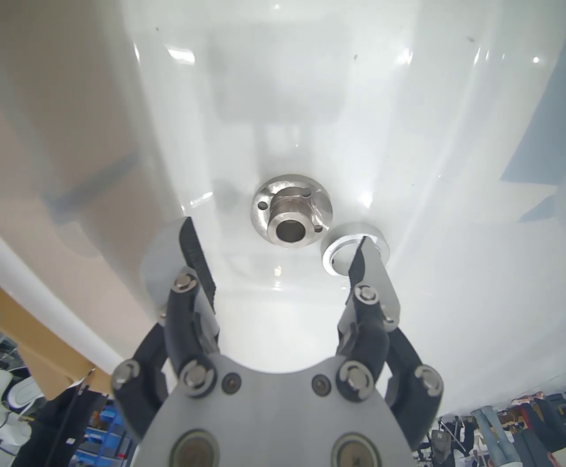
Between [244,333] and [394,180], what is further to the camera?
[244,333]

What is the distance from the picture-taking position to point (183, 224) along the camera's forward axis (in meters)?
0.112

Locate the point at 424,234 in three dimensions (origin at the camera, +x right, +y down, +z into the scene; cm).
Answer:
(11.1, -0.1, 15.4)

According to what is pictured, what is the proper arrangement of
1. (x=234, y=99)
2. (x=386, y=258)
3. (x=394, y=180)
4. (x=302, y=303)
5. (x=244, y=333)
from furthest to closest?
(x=244, y=333) > (x=302, y=303) > (x=386, y=258) > (x=394, y=180) > (x=234, y=99)

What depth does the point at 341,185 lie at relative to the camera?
138 millimetres

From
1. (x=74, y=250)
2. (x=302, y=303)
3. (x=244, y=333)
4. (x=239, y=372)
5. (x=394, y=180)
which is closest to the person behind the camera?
(x=239, y=372)

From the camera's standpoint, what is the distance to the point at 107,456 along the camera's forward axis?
2.836 m

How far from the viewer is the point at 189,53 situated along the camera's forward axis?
3.86 inches

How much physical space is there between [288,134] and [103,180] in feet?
0.320

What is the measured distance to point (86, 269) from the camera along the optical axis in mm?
89

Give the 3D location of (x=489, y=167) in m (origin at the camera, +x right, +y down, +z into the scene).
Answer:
(0.132, -0.043, 0.122)

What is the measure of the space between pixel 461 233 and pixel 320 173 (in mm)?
119

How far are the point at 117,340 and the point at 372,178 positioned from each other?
17.5 cm

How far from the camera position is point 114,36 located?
3.53 inches

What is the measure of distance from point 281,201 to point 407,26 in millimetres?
103

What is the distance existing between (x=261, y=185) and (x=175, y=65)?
0.252ft

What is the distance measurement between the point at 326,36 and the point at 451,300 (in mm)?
245

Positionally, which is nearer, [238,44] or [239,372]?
[239,372]

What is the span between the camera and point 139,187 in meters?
0.123

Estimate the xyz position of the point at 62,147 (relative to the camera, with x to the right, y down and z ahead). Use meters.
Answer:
(-0.082, -0.034, 0.075)

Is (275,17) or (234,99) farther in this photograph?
(234,99)

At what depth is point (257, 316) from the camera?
0.243m

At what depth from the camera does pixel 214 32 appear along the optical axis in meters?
0.093
